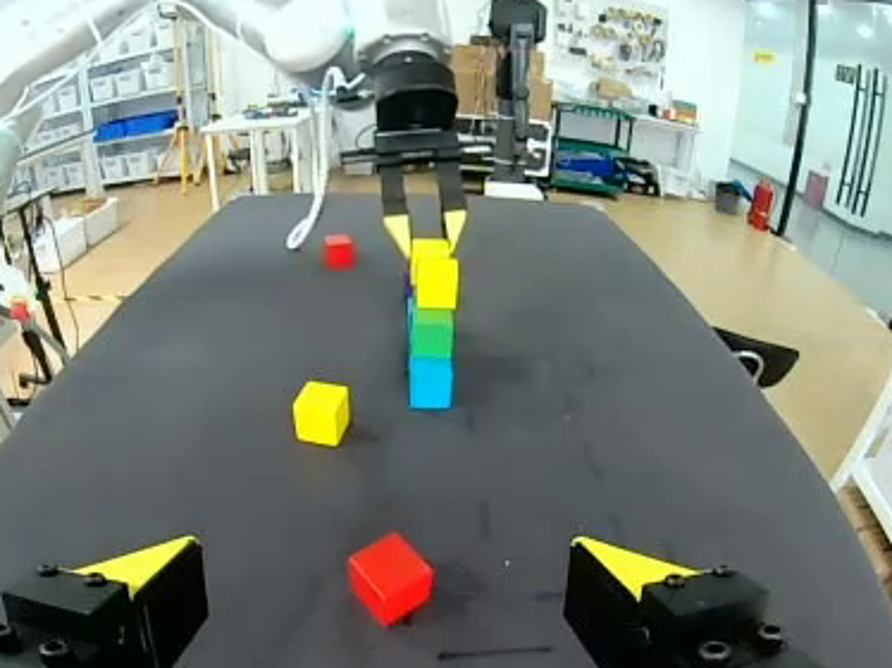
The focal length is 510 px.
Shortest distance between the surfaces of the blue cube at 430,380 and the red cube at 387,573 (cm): 14.4 cm
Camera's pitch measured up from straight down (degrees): 59°
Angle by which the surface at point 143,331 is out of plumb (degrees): 90°
